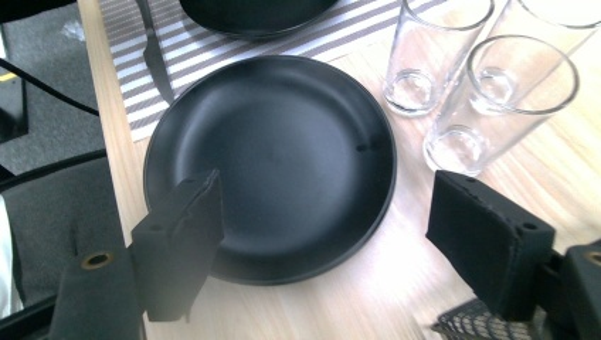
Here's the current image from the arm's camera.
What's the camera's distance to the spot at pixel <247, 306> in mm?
That's 244 millimetres.
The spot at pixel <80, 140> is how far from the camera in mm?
Estimated at 1116 millimetres.
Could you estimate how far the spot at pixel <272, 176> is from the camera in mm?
Maybe 271 millimetres.
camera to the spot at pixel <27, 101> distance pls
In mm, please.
That's 1210 millimetres.
